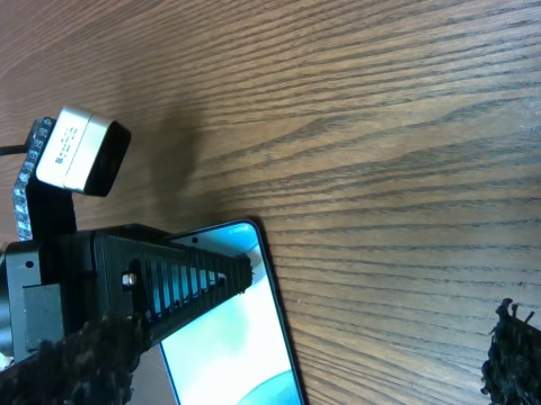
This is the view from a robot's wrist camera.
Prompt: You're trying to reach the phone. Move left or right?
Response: Left.

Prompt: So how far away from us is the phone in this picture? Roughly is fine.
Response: ~26cm.

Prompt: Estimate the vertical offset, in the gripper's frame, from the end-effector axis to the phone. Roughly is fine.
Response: 14cm down.

